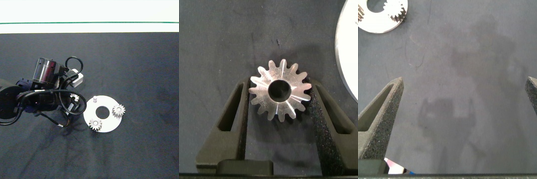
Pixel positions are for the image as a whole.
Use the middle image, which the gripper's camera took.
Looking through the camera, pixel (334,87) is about 12.9 centimeters away.
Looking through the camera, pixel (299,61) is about 12.6 centimeters away.
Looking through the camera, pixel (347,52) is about 11.9 centimeters away.
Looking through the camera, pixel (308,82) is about 12.7 centimeters away.
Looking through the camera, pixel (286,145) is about 13.8 centimeters away.
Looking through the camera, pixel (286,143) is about 13.8 centimeters away.
